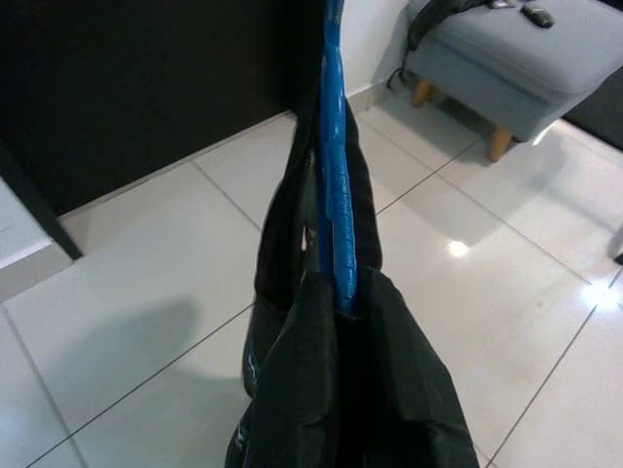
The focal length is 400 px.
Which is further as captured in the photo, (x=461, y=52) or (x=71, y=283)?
(x=461, y=52)

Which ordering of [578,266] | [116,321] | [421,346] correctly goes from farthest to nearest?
1. [578,266]
2. [116,321]
3. [421,346]

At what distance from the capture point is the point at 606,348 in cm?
87.7

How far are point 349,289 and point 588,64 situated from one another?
115.9cm

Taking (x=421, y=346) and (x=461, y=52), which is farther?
(x=461, y=52)

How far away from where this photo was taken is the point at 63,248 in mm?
802

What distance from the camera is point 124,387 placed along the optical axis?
2.303 feet

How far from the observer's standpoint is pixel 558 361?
84.4 cm

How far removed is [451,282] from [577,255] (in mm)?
387

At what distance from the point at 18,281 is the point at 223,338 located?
417 mm

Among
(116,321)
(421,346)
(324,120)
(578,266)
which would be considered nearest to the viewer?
(421,346)

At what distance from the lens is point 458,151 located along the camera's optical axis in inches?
47.90

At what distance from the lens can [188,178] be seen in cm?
99.4

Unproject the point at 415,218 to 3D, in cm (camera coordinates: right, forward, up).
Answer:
(26.9, 102.5, 3.1)

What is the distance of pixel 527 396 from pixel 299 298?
891 mm

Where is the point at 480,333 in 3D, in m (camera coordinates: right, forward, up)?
(0.368, 0.856, -0.225)

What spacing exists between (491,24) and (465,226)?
1.690ft

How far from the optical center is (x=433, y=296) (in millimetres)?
893

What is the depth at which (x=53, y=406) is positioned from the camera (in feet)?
2.213

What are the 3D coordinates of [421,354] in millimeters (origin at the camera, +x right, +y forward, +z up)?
(19, 68, -21)

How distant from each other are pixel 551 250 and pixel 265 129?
846 mm

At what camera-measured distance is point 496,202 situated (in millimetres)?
1106

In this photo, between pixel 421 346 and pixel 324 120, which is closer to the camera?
pixel 421 346
